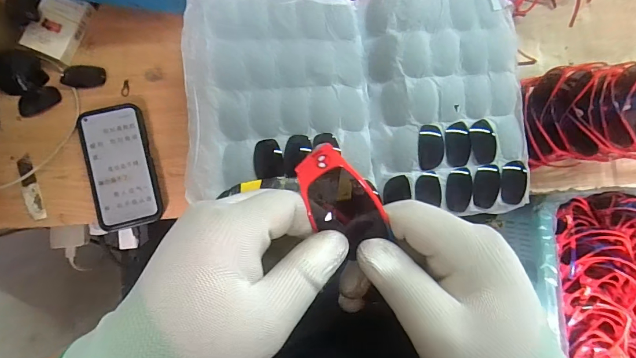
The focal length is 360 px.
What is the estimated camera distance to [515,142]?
0.450 m

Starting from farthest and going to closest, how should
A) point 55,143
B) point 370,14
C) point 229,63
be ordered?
point 55,143
point 370,14
point 229,63

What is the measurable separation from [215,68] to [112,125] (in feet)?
0.648

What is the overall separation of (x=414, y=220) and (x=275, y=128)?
26.7 centimetres

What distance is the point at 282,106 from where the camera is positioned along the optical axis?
0.421m

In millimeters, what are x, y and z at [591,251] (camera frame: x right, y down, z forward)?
(472, 125, 612)

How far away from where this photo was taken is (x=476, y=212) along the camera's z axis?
1.476ft

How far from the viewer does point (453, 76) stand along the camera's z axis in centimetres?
44.6

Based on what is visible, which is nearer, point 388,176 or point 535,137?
point 388,176

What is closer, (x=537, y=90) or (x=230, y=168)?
(x=230, y=168)

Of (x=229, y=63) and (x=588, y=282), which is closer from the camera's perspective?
(x=229, y=63)

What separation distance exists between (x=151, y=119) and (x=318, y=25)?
0.274 meters

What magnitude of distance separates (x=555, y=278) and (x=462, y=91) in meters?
0.376

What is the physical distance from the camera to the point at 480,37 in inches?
17.54

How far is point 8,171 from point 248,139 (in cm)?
34.2

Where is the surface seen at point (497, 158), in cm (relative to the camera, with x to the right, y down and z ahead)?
(22.9, -2.7, 45.2)

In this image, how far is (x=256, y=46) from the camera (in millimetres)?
409

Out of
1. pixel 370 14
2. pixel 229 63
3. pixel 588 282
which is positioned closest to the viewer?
pixel 229 63

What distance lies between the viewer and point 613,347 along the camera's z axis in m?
0.651

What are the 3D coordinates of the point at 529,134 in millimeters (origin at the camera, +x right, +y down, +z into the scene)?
(309, -66, 515)

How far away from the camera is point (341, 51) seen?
0.435 m

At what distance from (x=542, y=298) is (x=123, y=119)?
720 mm

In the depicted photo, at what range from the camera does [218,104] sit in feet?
1.328
